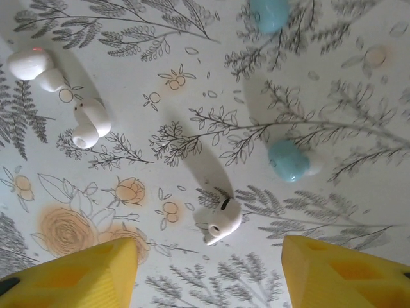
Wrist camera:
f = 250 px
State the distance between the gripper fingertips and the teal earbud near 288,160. 5.6 cm away.
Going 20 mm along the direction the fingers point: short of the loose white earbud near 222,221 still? Yes.
